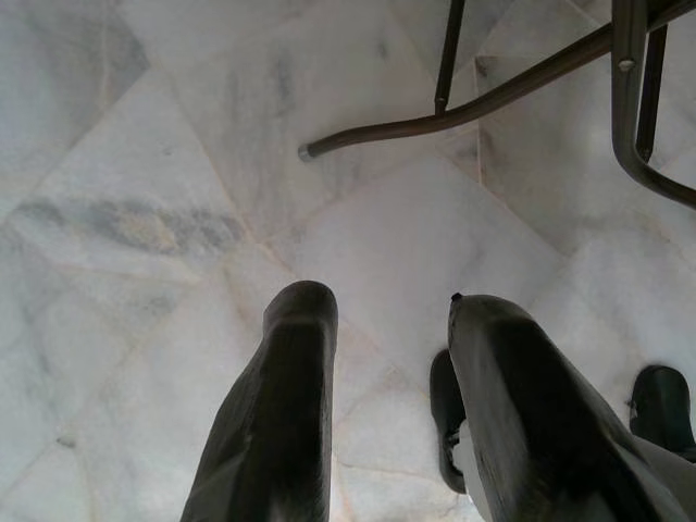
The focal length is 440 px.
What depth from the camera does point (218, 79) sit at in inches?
27.12

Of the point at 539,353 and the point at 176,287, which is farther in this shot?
the point at 176,287

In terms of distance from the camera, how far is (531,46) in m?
0.654

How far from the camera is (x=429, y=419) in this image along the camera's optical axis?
61.1 cm

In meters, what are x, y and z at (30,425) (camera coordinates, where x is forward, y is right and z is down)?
(0.654, -0.477, 0.251)

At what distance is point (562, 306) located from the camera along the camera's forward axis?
618mm

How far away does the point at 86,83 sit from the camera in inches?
27.93

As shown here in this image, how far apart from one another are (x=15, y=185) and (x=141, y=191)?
21.3 centimetres

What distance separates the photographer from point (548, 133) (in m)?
0.644

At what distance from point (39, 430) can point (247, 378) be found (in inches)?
30.40

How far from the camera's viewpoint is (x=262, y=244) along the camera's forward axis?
0.654 metres

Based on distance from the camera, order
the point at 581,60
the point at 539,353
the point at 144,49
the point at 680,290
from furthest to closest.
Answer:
the point at 144,49 → the point at 680,290 → the point at 581,60 → the point at 539,353

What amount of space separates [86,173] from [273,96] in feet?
1.043

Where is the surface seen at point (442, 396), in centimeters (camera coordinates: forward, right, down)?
(59.8, 12.2, 18.8)

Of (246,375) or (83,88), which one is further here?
(83,88)

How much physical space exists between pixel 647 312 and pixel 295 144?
1.823 ft

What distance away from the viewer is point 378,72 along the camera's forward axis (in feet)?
2.192

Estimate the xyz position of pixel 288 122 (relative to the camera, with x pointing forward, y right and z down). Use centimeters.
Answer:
(67.2, -9.5, -20.5)

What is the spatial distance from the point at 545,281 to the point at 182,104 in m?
0.606

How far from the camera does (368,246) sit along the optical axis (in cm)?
64.3

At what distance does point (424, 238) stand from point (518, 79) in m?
0.271

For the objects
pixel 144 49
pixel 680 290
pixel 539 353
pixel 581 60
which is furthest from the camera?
pixel 144 49

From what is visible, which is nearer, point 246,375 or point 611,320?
point 246,375
